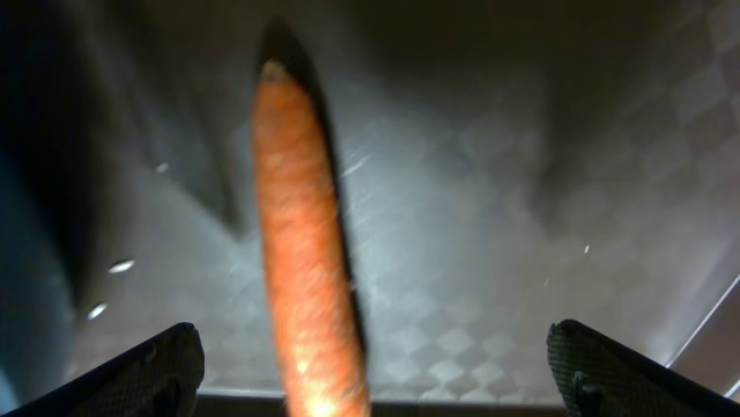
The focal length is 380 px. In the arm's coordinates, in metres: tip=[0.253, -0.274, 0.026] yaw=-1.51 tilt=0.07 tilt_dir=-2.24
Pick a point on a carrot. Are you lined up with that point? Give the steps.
Carrot: at (315, 331)
Spot straight below the gripper: (363, 267)
Offset right in the picture ≈ -0.013 m
Offset up in the picture ≈ -0.003 m
Picture right, in the arm's axes = (cos(yaw), sin(yaw)) = (cos(-1.51), sin(-1.51)) = (0.061, -0.998)
Picture up, in the arm's axes = (-sin(yaw), cos(yaw)) = (0.998, 0.061)
Move = offset right × picture right + offset up × picture up = -0.013 × (0.061, -0.998) + (-0.003) × (0.998, 0.061) = (-0.004, 0.013) m
Target = tip + move = (0.253, -0.274) + (-0.004, 0.013) = (0.249, -0.261) m
Length of the move = √((-0.004)² + 0.013²) = 0.014 m
Lined up (within 0.02 m)? 0.014 < 0.02, so yes
